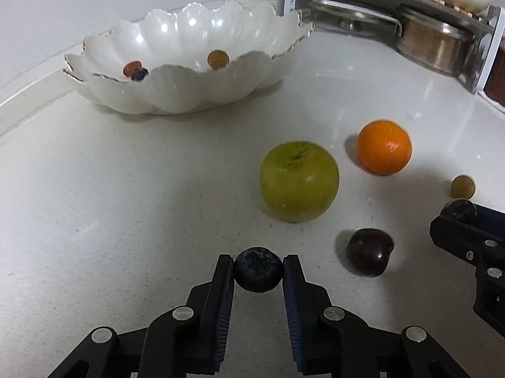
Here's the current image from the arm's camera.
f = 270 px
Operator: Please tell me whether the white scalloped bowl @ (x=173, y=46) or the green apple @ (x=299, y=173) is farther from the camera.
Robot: white scalloped bowl
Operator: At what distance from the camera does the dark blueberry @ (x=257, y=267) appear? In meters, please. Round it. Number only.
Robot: 0.11
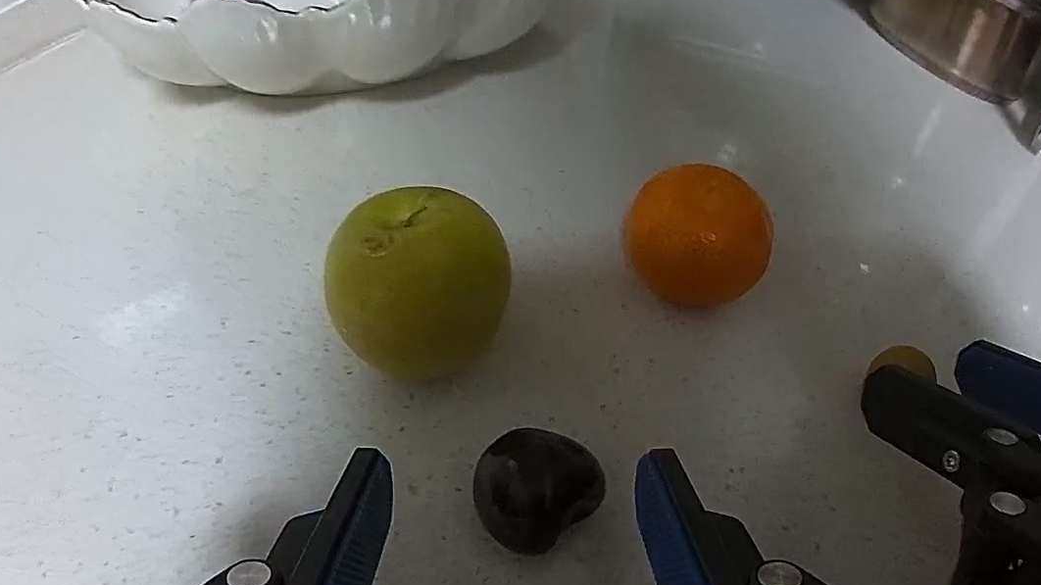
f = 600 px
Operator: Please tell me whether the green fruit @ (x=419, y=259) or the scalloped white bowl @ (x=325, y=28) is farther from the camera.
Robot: scalloped white bowl
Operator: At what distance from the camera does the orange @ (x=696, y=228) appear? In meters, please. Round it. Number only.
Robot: 0.16
